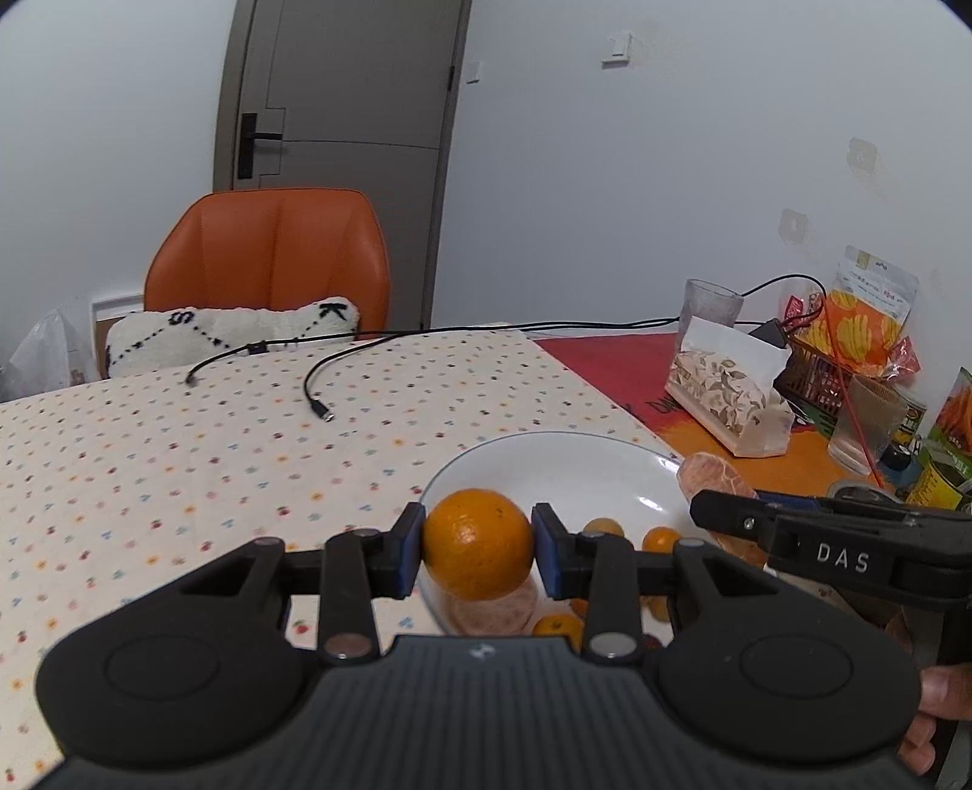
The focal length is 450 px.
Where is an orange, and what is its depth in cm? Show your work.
Pixel: (477, 538)
Edge pixels: (477, 489), (477, 600)
Apparent size = 600 − 489 = 111 px
Real size ≈ 3.3 cm
Distance = focal length × real size / apparent size = 450 × 3.3 / 111 = 13.4 cm
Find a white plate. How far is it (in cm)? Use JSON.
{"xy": [588, 476], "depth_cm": 29.7}
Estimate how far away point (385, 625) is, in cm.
20.1
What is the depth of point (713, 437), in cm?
41.9
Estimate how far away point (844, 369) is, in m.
0.511
